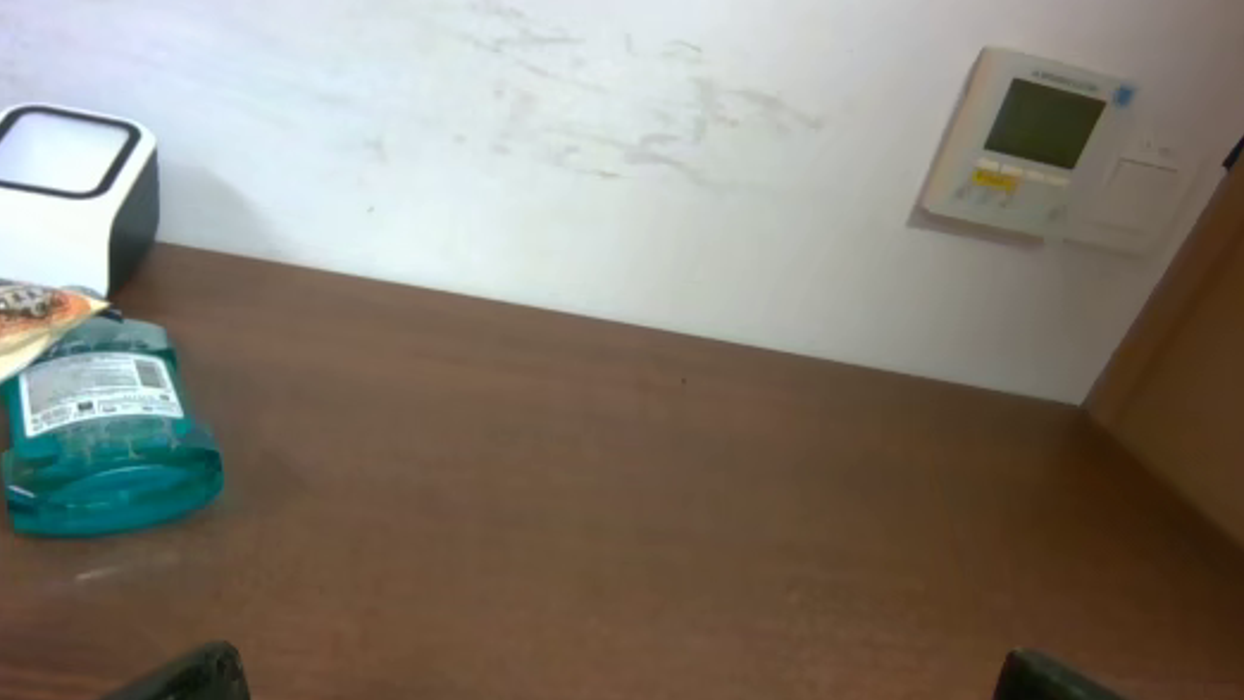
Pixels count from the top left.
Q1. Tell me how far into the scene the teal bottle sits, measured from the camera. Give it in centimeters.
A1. 30.9 centimeters

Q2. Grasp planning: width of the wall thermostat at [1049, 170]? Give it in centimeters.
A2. 12.9 centimeters

